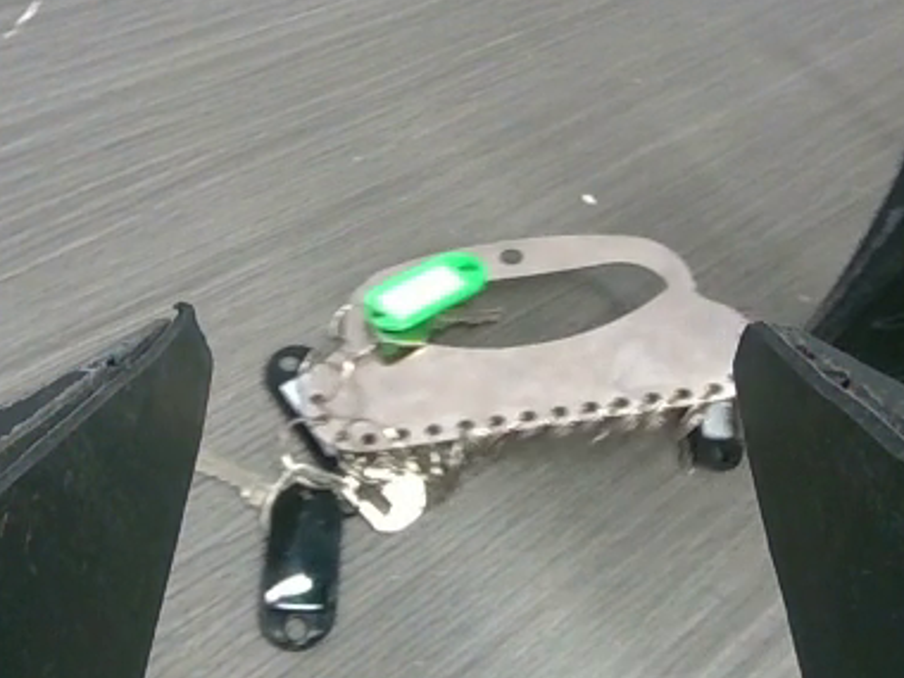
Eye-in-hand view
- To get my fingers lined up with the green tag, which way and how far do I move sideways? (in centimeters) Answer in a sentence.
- With respect to the gripper tips, the lateral displacement of the green tag is 2.8 centimetres left.
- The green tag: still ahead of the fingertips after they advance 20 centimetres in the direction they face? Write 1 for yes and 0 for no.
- 0
